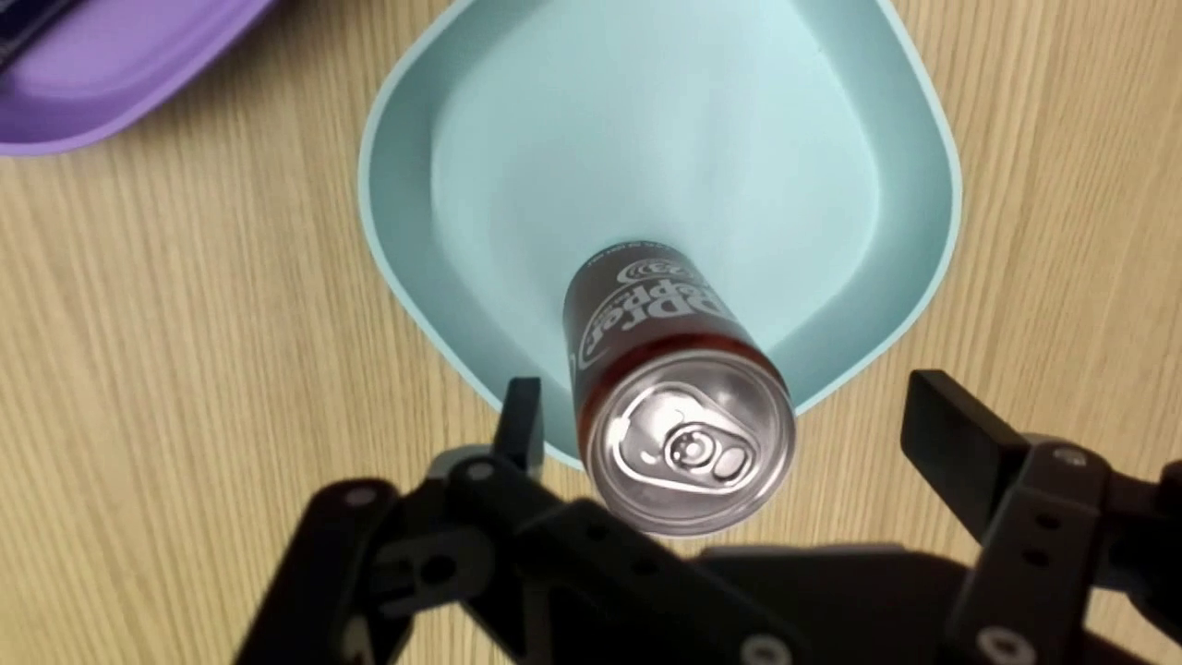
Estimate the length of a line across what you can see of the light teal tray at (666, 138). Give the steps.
Real span ~ 20.5 cm
Edge pixels: (365, 233), (957, 233)
Span in pixels = 957 - 365 = 592 px
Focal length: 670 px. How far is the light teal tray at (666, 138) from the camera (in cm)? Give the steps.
Depth = focal length * real span / span in pixels = 670 * 20.5 / 592 = 23.2 cm
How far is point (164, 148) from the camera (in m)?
0.23
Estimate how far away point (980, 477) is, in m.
0.13
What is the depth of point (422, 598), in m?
0.10
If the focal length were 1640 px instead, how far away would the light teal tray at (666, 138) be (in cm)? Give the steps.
Depth = focal length * real span / span in pixels = 1640 * 20.5 / 592 = 56.8 cm
